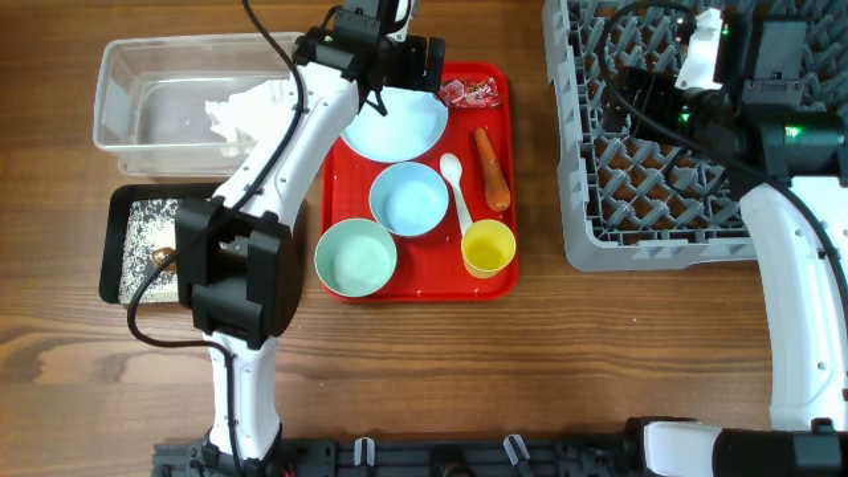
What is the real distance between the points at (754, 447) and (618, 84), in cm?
36.4
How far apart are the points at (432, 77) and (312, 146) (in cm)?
28.9
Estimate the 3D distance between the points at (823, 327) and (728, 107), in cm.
21.1
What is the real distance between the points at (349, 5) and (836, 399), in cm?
54.5
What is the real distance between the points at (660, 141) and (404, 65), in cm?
32.1
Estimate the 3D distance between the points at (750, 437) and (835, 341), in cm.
9.0
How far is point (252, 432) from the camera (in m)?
0.641
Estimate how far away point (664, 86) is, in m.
0.605
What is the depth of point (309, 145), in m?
0.536
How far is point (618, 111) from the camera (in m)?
0.627
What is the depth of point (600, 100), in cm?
69.2
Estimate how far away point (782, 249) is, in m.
0.435
